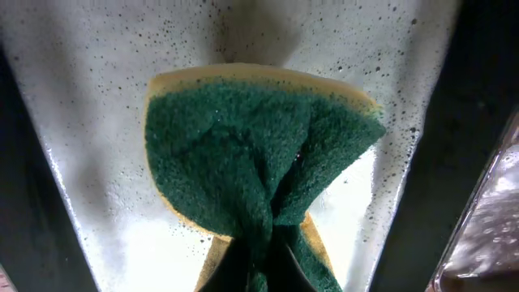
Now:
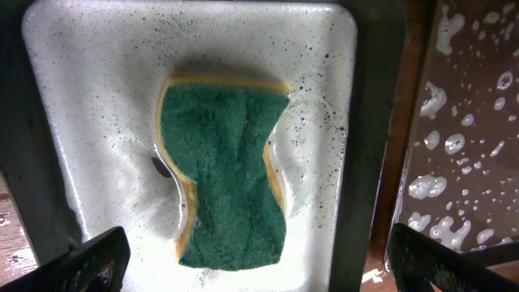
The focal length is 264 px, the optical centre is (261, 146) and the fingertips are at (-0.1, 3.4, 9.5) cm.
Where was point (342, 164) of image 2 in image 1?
[407, 171]
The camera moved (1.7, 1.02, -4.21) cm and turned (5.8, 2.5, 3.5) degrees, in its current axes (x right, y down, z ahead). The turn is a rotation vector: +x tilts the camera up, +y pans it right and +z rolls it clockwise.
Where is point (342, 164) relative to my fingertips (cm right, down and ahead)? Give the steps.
In image 1: (407, 171)
Lens distortion: small
Without the rotation = (407, 171) rotated by (-5.8, -2.5, -3.5) degrees = (396, 189)
Shift in x = 396 - 342 = 54 px
Pixels from centre = 396 - 261 = 135 px
Depth = (focal length · move right - pixels from centre · move ahead) / shift = (264 · 1.7 - 135 · (-4.21)) / 54 = (448.8 - (-568.35)) / 54 = 1017.15 / 54 = 18.8 cm
Right of the camera = (x - centre x) · depth / focal length = (342 - 261) · 18.8 / 264 = 5.8 cm
Down from the camera = (y - centre y) · depth / focal length = (164 - 146) · 18.8 / 264 = 1.3 cm
Offset = (right, down, depth) - fingertips = (5.8, 1.3, 18.8) - (-0.1, 3.4, 9.5) = (5.9, -2.1, 9.3) cm
If I closed now, would that point be between the fingertips? no
